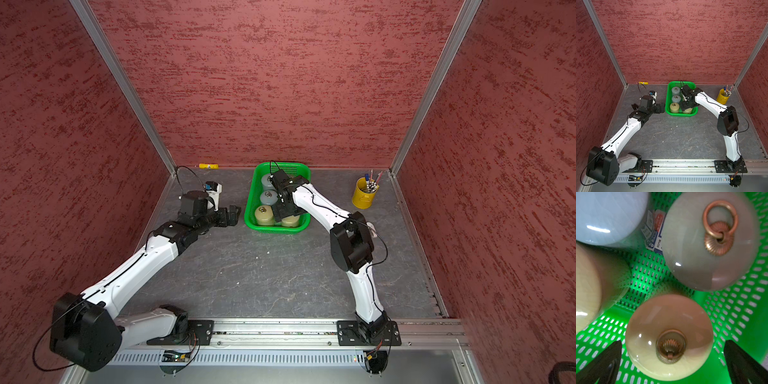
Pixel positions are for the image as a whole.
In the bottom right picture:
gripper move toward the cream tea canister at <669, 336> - 2mm left, 18mm up, 4mm back
